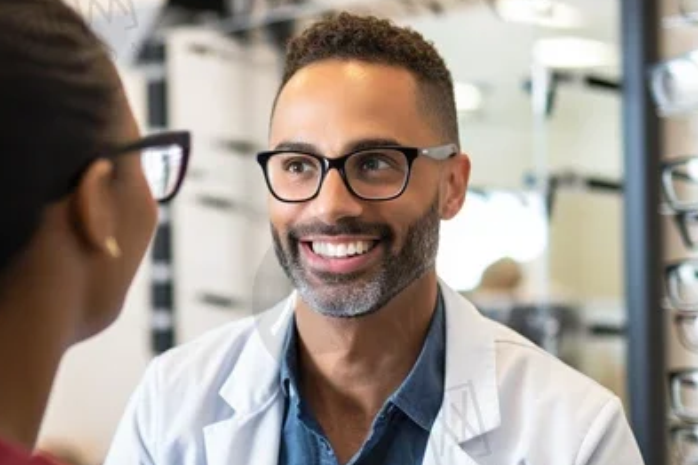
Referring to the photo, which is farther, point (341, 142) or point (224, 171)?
point (224, 171)

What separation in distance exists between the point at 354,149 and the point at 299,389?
0.64 feet

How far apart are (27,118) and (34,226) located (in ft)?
0.12

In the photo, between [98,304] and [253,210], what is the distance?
1.28 metres

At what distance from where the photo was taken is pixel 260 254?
1700mm

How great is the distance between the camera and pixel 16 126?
0.41 meters

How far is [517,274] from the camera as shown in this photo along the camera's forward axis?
1.35 meters

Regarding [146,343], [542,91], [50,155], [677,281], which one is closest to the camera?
[50,155]

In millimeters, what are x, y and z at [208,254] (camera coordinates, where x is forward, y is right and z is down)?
(1767, -200, 32)

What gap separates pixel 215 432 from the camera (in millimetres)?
916

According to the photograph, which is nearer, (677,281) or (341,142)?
(341,142)

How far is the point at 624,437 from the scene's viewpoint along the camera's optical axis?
2.82ft

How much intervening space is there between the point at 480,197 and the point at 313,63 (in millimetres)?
502

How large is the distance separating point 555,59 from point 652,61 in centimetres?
15

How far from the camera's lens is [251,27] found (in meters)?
1.70

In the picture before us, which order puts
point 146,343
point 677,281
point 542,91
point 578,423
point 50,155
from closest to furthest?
1. point 50,155
2. point 578,423
3. point 677,281
4. point 542,91
5. point 146,343

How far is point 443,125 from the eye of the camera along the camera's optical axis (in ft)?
3.00

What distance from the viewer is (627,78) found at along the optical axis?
1272 millimetres

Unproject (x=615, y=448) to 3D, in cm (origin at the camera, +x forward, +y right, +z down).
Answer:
(85, 18, 15)

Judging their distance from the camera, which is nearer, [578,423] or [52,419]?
[578,423]

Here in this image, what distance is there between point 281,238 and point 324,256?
0.12 feet

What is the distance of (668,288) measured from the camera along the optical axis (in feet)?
3.97

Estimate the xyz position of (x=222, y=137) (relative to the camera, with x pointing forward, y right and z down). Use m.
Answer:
(1.76, -0.18, -0.13)
